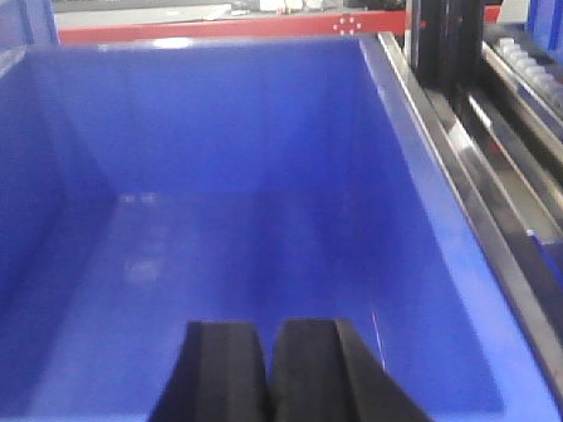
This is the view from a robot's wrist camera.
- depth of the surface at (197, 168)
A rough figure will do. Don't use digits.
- Sixty-six centimetres.
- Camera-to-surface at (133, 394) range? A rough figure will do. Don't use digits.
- Forty-four centimetres.
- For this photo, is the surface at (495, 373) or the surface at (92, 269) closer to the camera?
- The surface at (495, 373).
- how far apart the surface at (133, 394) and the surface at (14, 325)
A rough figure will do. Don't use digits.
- Thirteen centimetres.
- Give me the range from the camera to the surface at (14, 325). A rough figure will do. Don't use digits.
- Fifty centimetres.
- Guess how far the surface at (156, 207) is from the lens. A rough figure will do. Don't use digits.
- Sixty-five centimetres.
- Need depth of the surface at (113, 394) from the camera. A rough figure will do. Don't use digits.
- Forty-four centimetres.
